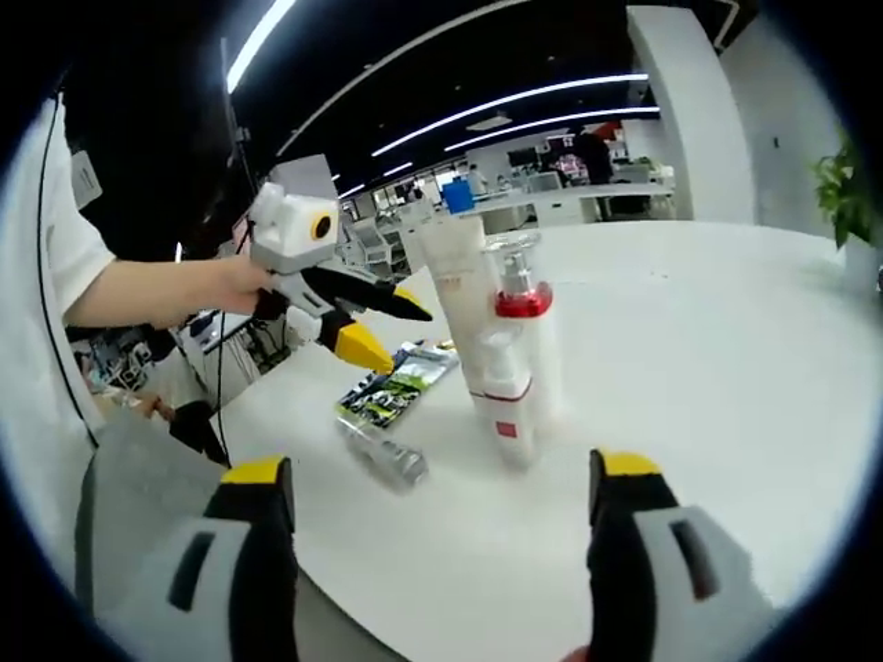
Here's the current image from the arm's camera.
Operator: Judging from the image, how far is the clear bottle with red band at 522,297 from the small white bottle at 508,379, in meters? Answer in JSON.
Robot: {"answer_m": 0.055}
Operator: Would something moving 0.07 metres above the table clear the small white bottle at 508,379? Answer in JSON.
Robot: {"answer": false}
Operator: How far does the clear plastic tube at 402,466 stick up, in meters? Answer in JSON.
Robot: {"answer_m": 0.029}
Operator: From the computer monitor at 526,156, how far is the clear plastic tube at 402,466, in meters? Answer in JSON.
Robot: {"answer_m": 5.348}
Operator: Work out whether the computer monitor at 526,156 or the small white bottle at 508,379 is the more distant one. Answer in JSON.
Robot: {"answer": "computer monitor"}
